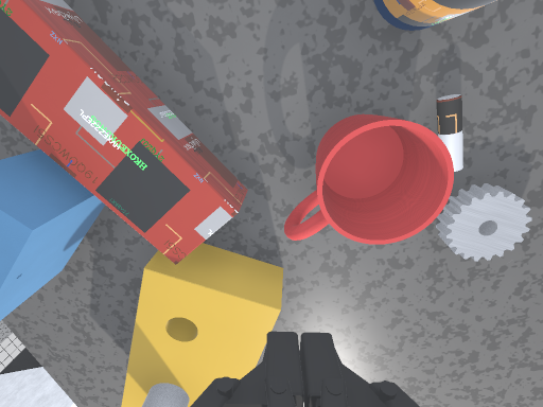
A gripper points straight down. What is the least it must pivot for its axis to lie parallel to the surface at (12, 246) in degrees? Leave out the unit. 90
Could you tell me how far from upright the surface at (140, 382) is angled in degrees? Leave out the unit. 90
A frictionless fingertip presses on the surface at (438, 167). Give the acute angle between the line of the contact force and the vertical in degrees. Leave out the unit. 88
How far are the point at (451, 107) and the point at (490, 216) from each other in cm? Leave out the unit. 8.6
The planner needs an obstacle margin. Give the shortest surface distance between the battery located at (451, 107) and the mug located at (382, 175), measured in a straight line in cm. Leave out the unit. 2.1
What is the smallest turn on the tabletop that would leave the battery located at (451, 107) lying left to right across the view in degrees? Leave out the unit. 75
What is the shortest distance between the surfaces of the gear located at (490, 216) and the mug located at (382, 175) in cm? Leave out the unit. 4.3
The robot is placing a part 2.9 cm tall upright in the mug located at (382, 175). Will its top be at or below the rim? Yes
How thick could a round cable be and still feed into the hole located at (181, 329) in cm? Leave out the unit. 2.6
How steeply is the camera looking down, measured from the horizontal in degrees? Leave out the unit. 66
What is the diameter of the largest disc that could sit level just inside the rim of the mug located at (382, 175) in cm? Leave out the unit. 6.6
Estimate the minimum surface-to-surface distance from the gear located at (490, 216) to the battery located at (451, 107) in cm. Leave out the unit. 2.1
